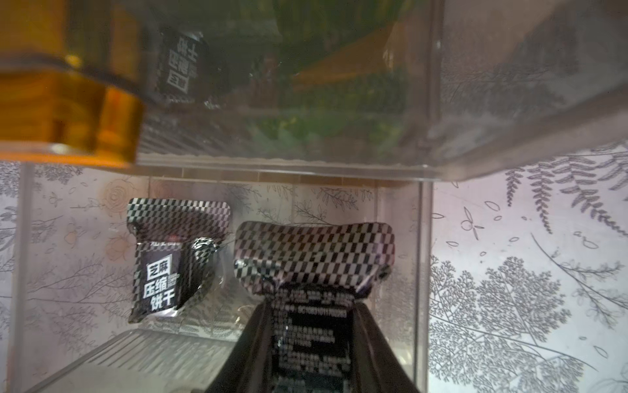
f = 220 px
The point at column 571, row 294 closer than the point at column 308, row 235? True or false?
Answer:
False
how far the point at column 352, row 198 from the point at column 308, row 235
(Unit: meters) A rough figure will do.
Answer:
~0.07 m
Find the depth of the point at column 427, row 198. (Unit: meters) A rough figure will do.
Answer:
Its depth is about 0.15 m.
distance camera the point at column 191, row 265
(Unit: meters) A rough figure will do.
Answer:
0.14 m, roughly.
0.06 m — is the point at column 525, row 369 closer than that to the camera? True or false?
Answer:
False
